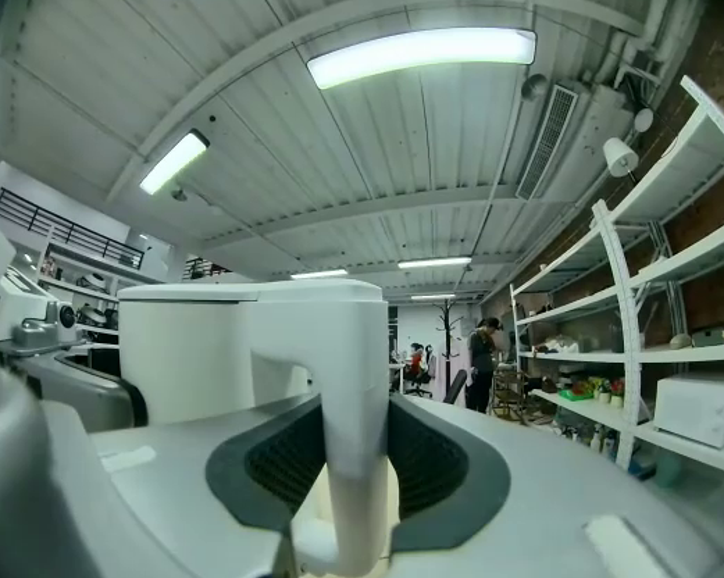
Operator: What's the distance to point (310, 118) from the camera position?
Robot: 60.0in
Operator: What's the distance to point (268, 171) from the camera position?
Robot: 82.9in
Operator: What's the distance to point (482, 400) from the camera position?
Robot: 90.0in
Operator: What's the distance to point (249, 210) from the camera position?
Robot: 109.1in
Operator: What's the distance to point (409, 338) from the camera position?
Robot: 191.5in
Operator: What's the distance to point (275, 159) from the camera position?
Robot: 76.4in
